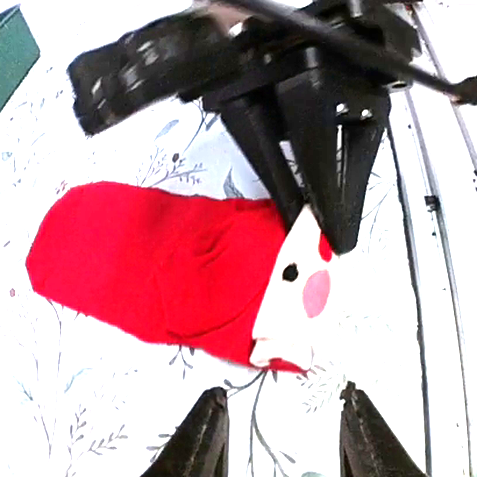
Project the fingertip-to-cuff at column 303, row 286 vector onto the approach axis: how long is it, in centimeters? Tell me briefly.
6.4cm more.

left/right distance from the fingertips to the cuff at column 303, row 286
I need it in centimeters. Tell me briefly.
About 0.8cm to the right, I think.

